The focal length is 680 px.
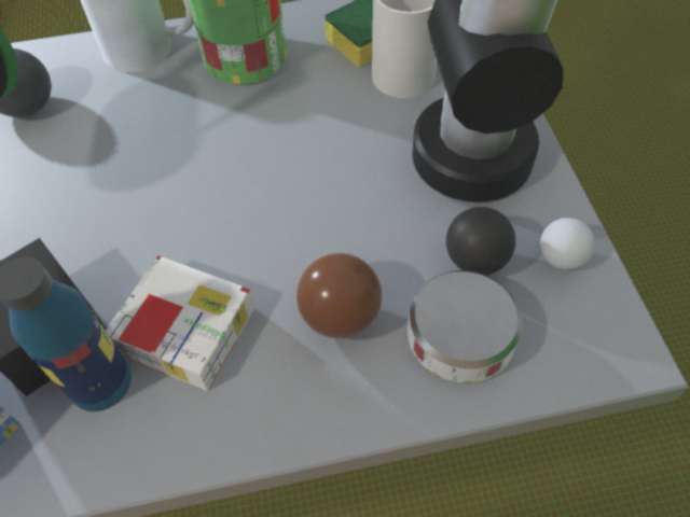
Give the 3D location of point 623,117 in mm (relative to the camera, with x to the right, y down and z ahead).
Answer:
(697, -352, 1697)

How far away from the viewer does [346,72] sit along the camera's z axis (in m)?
0.719

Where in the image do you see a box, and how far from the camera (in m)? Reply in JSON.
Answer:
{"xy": [181, 321], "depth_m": 0.519}

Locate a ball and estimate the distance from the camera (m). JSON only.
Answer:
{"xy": [481, 240], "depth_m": 0.529}

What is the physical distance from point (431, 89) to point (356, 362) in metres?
0.318

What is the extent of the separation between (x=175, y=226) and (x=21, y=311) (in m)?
0.214

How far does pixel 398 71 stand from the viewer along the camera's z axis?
66.8cm

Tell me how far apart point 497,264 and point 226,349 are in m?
0.224

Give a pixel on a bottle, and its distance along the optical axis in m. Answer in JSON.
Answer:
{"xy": [63, 336], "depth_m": 0.426}

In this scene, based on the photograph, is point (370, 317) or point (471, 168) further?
point (471, 168)

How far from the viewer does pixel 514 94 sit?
52.0 cm

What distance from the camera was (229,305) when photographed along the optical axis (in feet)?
1.725

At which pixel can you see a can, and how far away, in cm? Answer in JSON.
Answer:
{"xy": [464, 326], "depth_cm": 50.6}

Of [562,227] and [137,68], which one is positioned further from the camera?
[137,68]

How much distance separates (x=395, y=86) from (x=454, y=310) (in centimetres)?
27.5

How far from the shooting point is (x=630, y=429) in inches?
49.17

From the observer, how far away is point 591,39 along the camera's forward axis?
186.9 centimetres

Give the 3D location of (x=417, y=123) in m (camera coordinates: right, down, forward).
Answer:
(0.067, -0.125, 0.628)

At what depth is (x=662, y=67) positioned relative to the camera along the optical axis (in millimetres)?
1798

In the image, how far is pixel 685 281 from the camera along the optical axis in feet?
4.673
